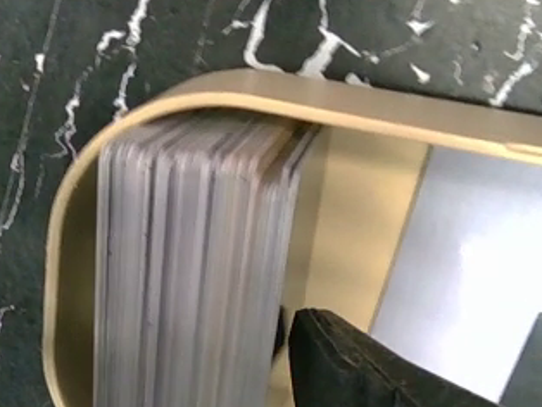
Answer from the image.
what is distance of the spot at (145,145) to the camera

11.7 cm.

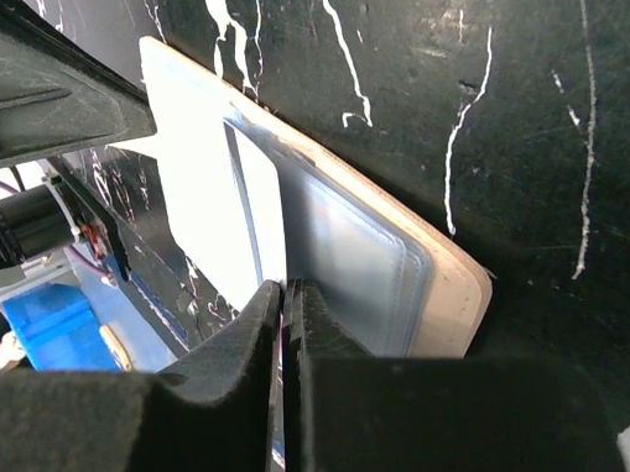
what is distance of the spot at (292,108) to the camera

13.6 cm.

